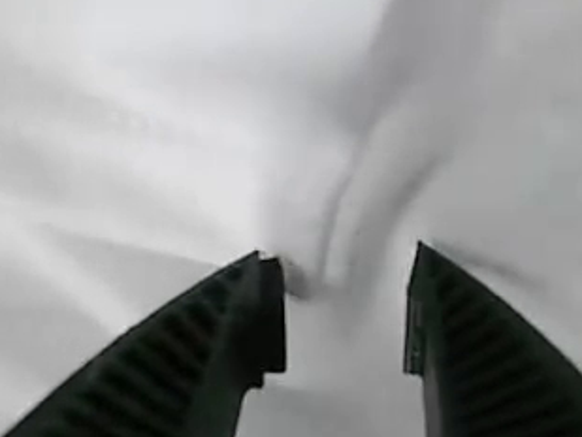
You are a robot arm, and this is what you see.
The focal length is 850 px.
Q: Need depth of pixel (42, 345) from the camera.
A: 15.5 centimeters
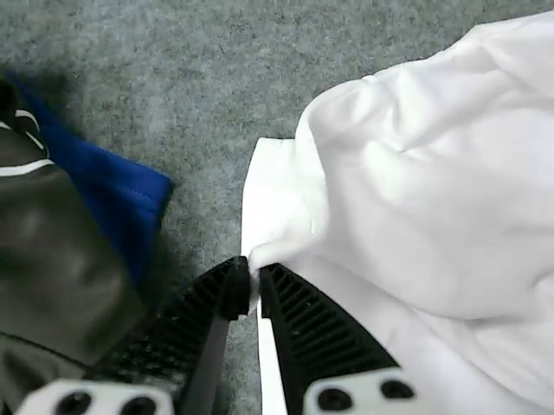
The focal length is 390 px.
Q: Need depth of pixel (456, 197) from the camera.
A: 17.9 centimeters
